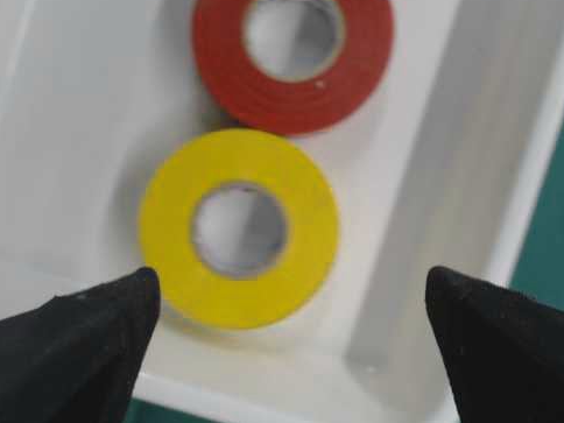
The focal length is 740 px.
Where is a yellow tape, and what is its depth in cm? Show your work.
Pixel: (216, 160)
Endpoints: (195, 140), (284, 316)
Span in pixels = sqrt((284 - 195)^2 + (316 - 140)^2) = 197 px
Physical span: about 7.2 cm
Depth = focal length * physical span / span in pixels = 740 * 7.2 / 197 = 27.0 cm
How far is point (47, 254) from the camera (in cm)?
29.0
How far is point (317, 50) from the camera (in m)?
0.281
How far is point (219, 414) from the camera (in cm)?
25.4
